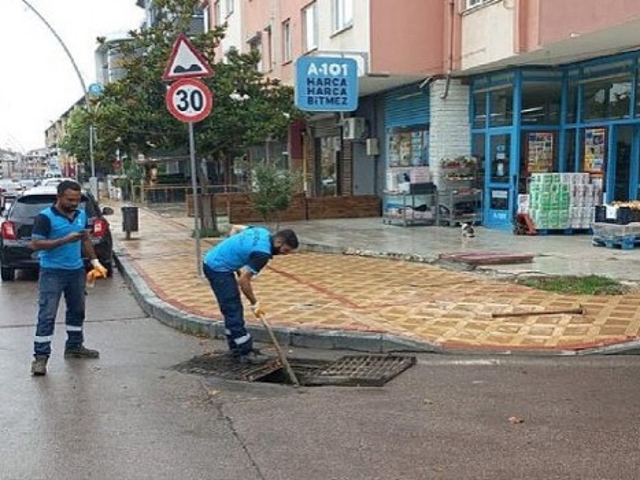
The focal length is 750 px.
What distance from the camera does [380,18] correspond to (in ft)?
54.5

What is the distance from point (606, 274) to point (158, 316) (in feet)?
18.5

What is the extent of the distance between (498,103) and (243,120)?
557cm

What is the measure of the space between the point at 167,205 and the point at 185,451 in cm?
2901

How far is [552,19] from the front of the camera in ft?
41.0

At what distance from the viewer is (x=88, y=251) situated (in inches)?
260

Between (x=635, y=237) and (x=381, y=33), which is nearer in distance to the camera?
(x=635, y=237)

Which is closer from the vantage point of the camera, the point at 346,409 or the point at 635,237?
the point at 346,409

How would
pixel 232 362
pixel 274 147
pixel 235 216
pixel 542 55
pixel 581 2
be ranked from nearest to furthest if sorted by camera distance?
pixel 232 362 → pixel 581 2 → pixel 542 55 → pixel 235 216 → pixel 274 147

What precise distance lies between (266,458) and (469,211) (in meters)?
13.3

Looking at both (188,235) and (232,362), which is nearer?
(232,362)

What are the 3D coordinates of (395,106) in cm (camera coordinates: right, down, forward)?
(199, -354, 1987)

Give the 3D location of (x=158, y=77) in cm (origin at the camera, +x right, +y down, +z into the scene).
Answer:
(-343, -344, 1583)

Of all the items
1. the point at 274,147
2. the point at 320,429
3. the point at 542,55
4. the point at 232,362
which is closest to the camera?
the point at 320,429

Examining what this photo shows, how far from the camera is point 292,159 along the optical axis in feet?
90.8

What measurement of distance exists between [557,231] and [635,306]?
22.0ft

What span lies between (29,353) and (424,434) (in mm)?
3993

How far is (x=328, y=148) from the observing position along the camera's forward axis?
25.4 m

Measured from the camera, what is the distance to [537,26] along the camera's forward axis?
42.0ft

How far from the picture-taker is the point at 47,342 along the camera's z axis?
20.3 ft

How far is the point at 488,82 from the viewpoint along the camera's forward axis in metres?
16.5

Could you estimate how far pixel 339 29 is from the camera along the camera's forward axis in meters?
18.7

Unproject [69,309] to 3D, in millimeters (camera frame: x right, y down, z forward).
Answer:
(-2236, 617, 6642)
